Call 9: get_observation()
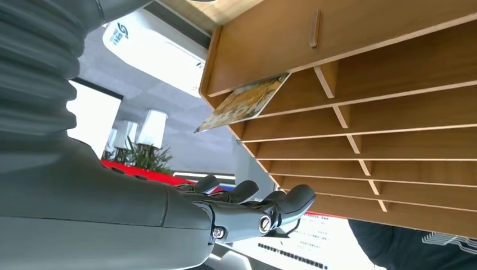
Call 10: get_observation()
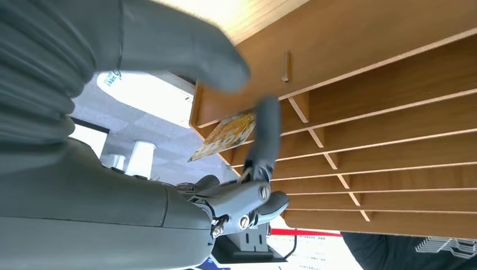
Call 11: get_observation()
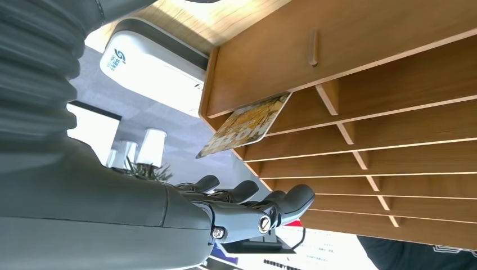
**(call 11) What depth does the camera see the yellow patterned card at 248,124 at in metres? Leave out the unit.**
0.145

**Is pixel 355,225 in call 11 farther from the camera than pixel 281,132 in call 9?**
yes

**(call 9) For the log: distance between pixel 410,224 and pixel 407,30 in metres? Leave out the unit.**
0.174

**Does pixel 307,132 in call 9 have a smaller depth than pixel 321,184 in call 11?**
yes

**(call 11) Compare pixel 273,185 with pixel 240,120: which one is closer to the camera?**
pixel 240,120

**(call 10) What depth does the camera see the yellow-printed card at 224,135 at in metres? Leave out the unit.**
0.177

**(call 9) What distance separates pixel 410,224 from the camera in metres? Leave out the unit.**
0.206

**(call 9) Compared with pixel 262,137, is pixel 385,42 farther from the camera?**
no

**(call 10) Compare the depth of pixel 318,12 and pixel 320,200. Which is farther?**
pixel 320,200

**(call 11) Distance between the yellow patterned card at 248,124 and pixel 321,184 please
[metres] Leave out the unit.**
0.111

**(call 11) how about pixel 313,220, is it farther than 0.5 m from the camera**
no

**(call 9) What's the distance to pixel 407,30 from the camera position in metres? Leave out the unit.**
0.101

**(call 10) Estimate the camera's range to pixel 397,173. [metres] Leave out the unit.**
0.189

